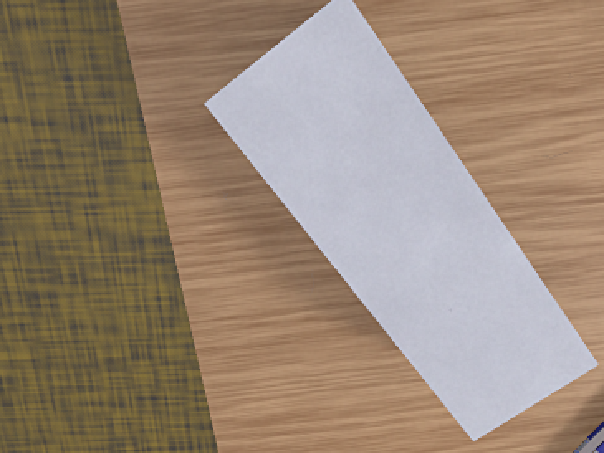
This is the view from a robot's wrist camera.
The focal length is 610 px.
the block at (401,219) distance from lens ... 20 cm
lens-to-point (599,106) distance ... 23 cm
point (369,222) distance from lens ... 20 cm
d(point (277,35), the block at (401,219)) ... 9 cm
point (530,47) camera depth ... 23 cm
